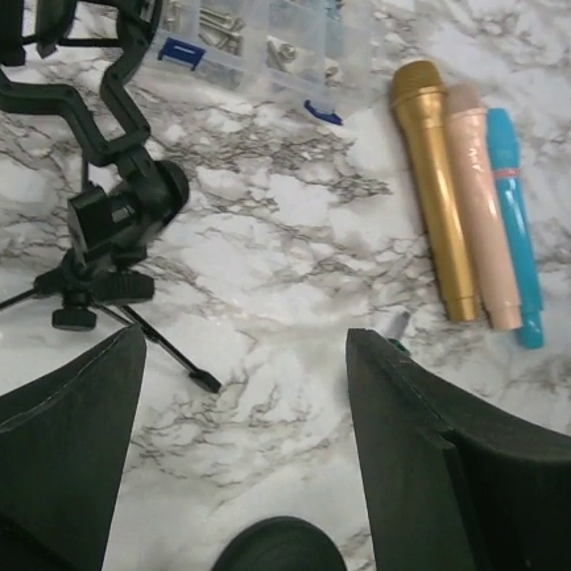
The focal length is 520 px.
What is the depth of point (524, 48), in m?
0.61
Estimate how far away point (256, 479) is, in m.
0.35
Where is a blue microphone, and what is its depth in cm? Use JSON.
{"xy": [503, 147], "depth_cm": 48.9}
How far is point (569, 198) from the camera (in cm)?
60.4
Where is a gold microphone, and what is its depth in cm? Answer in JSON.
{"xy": [418, 92], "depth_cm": 44.5}
